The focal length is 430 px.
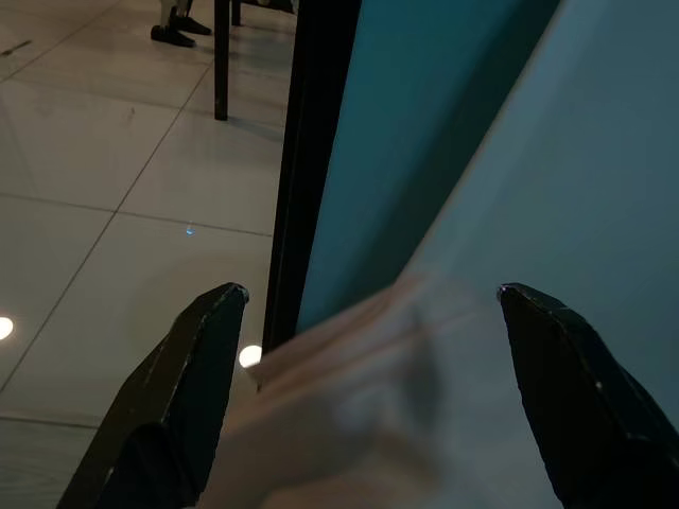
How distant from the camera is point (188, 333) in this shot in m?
0.081

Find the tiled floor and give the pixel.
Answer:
[107, 191]

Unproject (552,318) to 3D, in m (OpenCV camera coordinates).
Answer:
(0.041, 0.013, 0.086)

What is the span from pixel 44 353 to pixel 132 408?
94.9 cm

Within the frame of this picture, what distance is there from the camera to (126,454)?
6.2 cm

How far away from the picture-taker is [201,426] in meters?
0.079

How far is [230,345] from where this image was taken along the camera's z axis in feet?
0.323

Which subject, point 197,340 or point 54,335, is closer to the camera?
point 197,340

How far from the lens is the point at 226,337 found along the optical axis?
0.094 m

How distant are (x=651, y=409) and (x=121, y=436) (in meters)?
0.083

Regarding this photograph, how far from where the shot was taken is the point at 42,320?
85.6 centimetres

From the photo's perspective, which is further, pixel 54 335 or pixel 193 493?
pixel 54 335

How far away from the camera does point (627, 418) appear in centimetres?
6.7

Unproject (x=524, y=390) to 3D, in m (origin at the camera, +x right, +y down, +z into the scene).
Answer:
(0.040, 0.030, 0.095)

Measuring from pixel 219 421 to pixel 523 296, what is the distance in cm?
7.1

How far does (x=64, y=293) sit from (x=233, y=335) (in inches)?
37.70

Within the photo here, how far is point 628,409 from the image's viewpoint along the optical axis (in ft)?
0.225

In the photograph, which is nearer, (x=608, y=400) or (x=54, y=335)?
(x=608, y=400)
